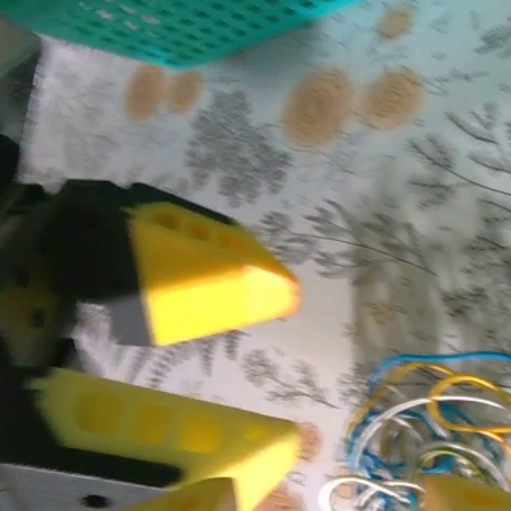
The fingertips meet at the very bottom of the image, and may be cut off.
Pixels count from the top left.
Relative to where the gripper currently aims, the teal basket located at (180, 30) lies 7.2 centimeters left and 8.9 centimeters up.
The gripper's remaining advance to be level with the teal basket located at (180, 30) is 22.0 centimeters.
